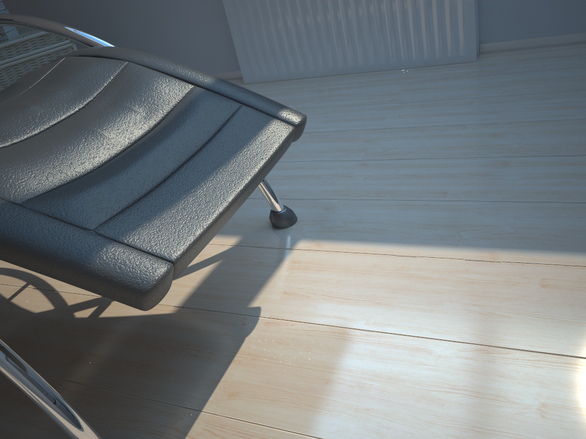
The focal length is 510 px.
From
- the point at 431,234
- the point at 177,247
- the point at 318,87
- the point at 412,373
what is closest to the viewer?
the point at 177,247

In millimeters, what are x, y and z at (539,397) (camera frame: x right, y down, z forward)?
(391, 283, 805)

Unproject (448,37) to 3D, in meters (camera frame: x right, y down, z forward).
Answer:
(0.69, -0.81, 2.25)

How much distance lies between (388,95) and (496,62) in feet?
1.68

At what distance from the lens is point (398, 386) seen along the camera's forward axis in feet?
2.89

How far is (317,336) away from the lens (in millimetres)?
1024

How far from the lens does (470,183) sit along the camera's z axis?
140cm

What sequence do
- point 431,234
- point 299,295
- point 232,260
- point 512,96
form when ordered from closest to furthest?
1. point 299,295
2. point 431,234
3. point 232,260
4. point 512,96

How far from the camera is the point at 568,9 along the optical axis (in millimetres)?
2130

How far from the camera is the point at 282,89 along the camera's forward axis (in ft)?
8.32

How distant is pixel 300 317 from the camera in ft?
3.56

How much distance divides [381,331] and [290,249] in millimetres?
387

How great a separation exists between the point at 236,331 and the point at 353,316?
0.83 ft

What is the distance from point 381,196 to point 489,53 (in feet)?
4.26

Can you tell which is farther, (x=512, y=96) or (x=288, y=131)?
(x=512, y=96)

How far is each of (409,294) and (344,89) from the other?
57.7 inches

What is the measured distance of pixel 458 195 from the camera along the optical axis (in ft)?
4.46

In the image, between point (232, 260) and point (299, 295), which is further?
point (232, 260)

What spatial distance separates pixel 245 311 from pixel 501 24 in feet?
6.11

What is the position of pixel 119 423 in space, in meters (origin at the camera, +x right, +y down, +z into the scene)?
(-0.32, 0.38, 0.94)

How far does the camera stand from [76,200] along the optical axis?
785 mm

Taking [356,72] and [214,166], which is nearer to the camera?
[214,166]

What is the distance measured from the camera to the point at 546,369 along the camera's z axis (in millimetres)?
846
